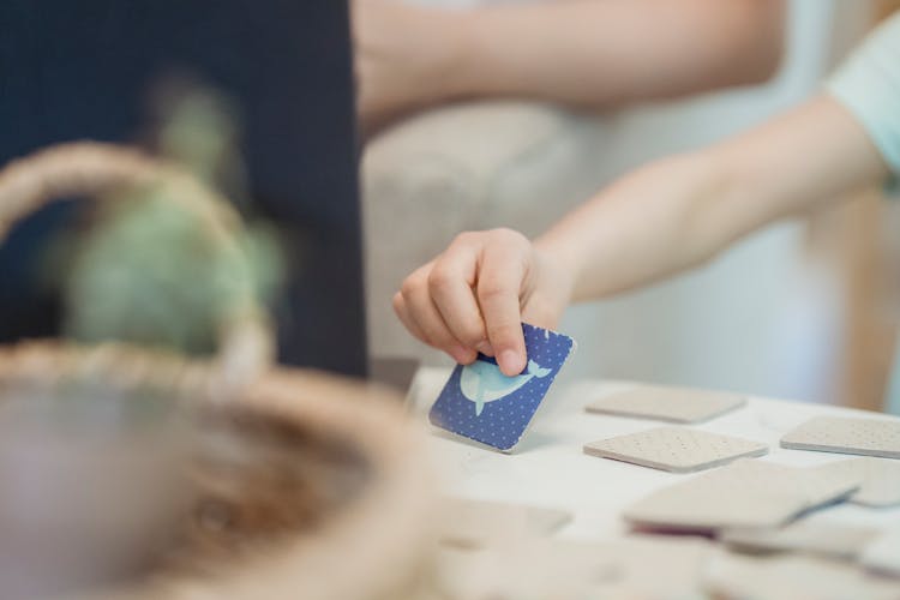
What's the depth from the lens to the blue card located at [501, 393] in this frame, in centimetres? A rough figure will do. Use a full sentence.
The blue card located at [501, 393] has a depth from the camera of 65 centimetres.
